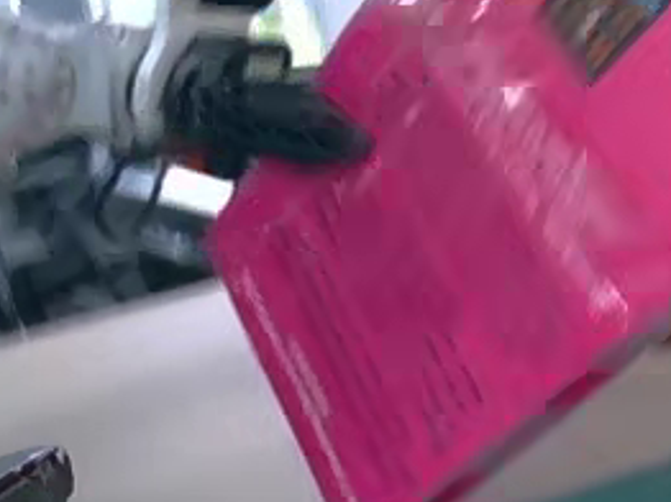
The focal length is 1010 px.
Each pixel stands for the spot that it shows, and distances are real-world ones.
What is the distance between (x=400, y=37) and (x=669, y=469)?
0.670 ft

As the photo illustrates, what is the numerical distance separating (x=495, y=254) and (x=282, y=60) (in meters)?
0.156

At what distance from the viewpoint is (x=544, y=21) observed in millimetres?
359

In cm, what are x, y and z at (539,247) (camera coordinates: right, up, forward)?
(6.9, 0.0, 34.7)

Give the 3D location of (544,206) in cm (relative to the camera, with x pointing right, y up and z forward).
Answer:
(7.0, 1.4, 34.7)

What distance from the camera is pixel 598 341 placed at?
0.325 meters

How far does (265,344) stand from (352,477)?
0.077 meters

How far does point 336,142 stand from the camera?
1.353 feet

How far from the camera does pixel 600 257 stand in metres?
0.329

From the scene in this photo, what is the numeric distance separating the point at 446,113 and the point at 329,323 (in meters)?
0.097

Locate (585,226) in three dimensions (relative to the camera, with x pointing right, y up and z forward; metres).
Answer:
(0.081, 0.007, 0.335)

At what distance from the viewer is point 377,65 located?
1.347 feet

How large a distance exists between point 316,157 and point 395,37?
56 millimetres

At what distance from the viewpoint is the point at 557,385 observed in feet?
1.095

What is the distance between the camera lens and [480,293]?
1.190 feet

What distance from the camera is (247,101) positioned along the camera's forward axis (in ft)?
1.424

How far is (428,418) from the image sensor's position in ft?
1.225

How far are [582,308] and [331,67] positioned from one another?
6.24 inches
